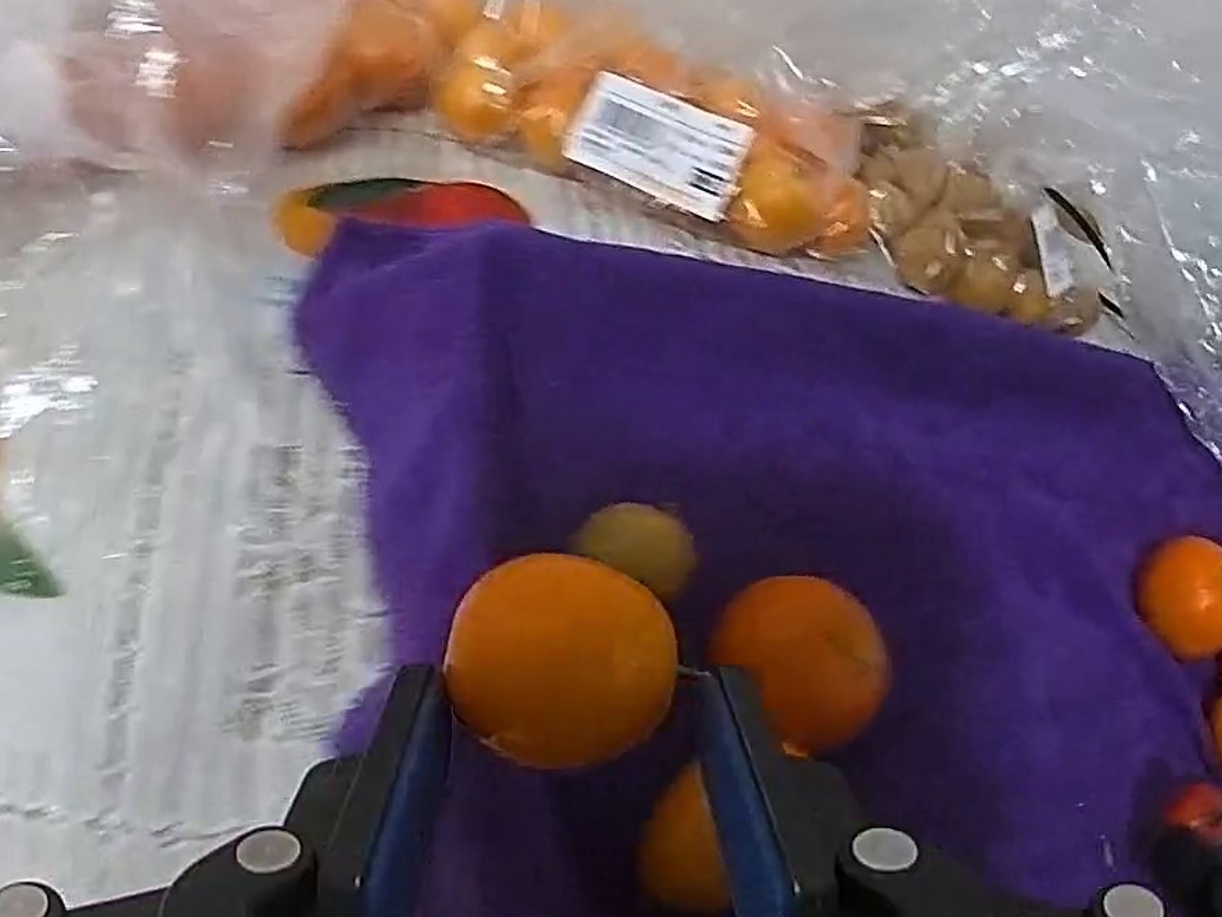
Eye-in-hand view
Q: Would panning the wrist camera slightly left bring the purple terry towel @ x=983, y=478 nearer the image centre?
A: no
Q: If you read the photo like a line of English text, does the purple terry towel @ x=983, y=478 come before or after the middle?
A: after
